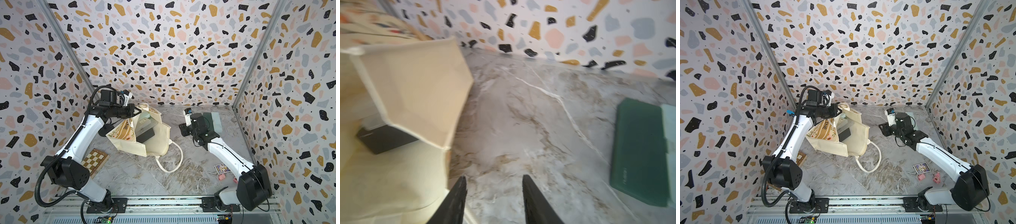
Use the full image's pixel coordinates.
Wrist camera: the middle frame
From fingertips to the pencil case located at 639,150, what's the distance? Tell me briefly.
From the fingertips, the distance to the pencil case located at 639,150 comes to 12.7in.
